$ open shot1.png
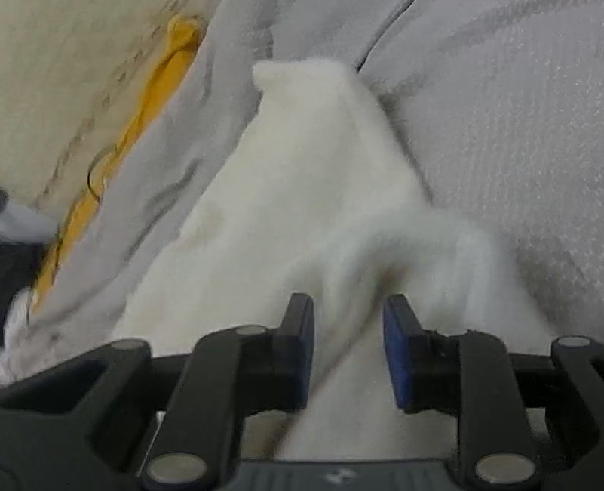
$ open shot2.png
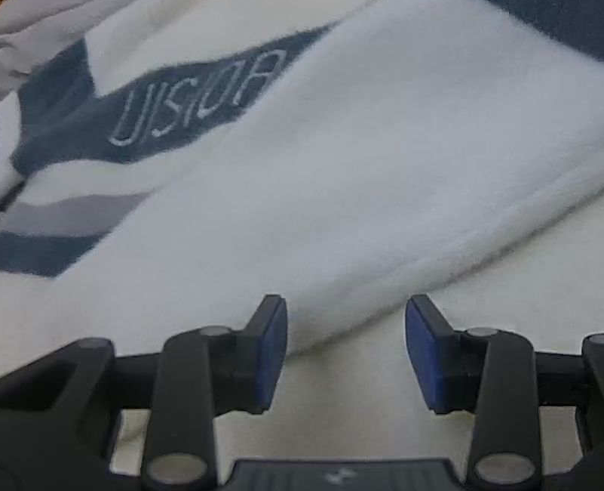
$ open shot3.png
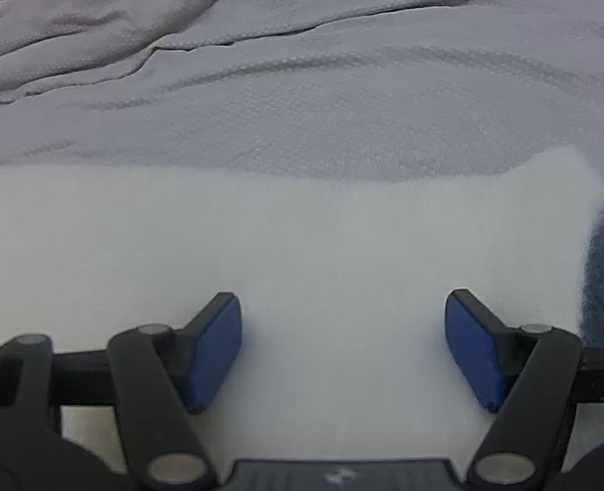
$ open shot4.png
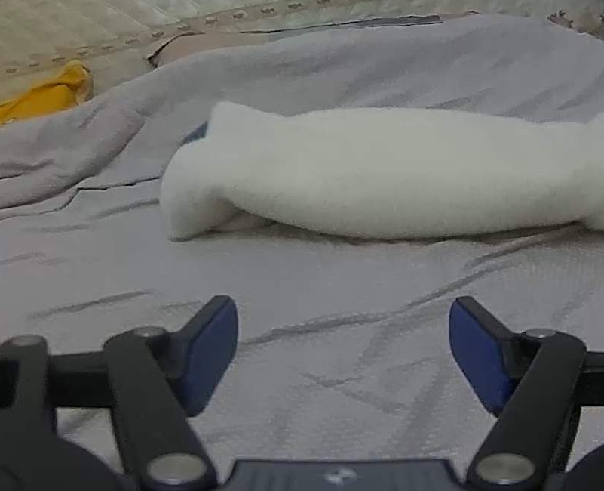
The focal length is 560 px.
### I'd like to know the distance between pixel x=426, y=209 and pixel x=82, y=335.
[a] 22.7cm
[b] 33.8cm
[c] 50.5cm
b

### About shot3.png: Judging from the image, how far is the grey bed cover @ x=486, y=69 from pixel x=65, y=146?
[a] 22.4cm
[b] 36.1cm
b

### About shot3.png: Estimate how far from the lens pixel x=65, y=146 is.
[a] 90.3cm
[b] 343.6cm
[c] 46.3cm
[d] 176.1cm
c

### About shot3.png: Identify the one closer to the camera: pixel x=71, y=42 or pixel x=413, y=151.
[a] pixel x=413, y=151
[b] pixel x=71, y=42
a

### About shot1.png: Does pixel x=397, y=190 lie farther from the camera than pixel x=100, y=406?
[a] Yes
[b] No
a

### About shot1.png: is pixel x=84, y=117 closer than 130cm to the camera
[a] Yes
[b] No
a

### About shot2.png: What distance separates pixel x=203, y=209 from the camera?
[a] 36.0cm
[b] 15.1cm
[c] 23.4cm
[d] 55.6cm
c

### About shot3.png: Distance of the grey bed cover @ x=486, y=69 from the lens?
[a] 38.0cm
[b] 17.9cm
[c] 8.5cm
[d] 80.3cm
a

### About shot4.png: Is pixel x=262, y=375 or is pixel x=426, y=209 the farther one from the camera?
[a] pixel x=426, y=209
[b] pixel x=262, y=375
a

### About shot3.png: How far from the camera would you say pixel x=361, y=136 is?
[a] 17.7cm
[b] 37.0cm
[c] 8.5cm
b

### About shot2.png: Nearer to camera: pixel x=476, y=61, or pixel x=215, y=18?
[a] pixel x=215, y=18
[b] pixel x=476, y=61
b

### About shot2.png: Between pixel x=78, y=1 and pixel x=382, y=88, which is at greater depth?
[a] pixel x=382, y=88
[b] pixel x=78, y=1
b

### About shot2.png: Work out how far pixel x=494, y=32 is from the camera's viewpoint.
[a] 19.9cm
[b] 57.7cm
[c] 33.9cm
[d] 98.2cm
a

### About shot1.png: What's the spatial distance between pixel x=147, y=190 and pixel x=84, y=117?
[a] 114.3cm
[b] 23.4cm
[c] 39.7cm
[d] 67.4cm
c

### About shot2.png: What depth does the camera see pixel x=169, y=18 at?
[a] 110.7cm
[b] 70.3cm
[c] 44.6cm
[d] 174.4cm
c

